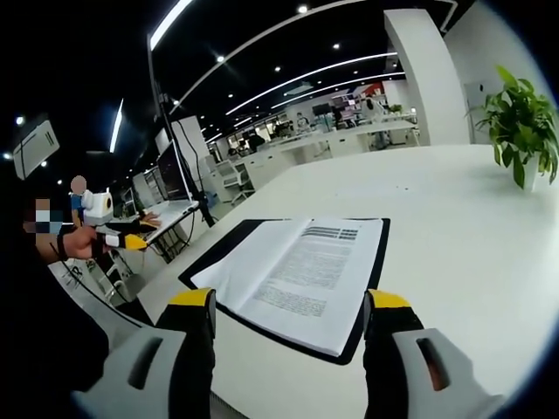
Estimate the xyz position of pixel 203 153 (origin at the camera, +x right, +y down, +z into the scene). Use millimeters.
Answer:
(-2131, -1548, 4223)

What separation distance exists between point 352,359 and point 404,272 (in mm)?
157

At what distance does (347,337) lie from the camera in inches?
7.17

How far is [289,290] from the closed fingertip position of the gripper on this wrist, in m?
0.18

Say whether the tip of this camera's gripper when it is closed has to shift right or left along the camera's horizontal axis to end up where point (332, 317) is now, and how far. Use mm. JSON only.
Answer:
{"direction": "right", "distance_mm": 58}

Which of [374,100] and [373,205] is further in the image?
[374,100]

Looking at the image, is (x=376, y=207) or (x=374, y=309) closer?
(x=374, y=309)

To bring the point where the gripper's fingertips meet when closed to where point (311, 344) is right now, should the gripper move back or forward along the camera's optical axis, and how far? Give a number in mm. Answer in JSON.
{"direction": "forward", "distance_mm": 63}

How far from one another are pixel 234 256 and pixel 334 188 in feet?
1.38

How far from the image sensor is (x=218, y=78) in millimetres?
3300

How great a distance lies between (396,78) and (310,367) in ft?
25.51

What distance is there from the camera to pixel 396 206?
16.01 inches

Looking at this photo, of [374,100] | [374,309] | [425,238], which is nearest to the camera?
[374,309]

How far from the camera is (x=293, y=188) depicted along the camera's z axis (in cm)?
80.2

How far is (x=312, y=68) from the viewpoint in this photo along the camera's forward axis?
3897 millimetres

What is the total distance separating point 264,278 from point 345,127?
4.13 m

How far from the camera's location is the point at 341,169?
827 mm

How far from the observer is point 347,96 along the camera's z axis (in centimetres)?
416.8

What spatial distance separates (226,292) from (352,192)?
46.7 cm

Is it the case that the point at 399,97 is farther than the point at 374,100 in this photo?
Yes

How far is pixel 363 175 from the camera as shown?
665 millimetres

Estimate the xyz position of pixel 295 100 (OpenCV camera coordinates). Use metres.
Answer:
(0.312, -3.776, 5.367)

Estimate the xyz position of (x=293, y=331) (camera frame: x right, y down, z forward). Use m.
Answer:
(0.009, 0.160, 0.216)

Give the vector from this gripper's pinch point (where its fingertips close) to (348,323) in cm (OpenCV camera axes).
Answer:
(7.7, 8.0, 7.3)

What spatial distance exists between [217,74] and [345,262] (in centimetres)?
459.0

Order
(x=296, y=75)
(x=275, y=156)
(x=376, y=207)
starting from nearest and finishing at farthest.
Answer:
(x=376, y=207)
(x=275, y=156)
(x=296, y=75)

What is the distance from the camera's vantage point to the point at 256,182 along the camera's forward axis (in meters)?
3.07
